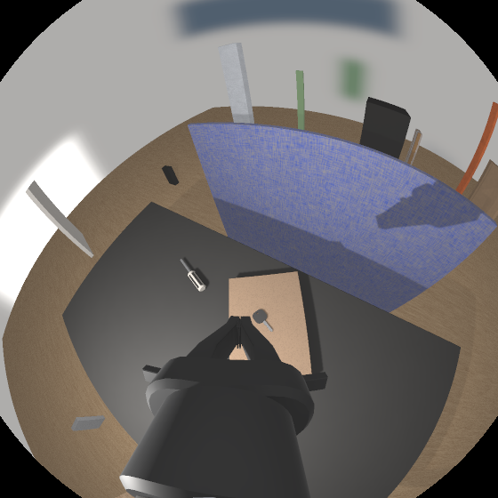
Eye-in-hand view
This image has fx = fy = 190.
the box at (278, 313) left/right of gripper: right
the screwdriver lateral side vs the fingertips: left
forward gap from the gripper tips along the gripper's axis to the key: 211 mm
the box along-axis offset from fingertips: 215 mm
the key side relative to gripper (left/right): right
jaw alignment to the surface at (301, 276): 138 mm right, 4 mm up
